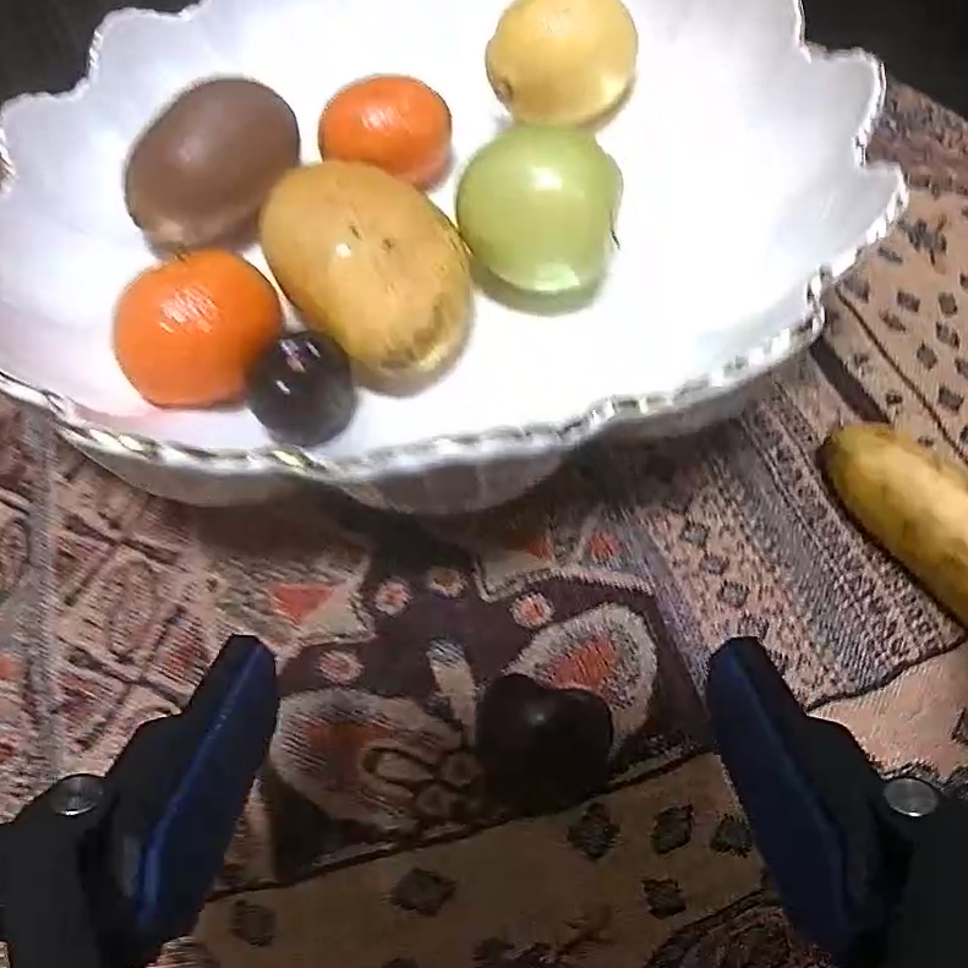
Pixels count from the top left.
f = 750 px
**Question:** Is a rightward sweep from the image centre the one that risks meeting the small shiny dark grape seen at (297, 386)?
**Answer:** no

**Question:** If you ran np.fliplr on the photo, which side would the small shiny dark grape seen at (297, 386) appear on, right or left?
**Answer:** right

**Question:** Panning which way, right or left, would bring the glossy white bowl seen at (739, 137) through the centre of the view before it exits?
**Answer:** right

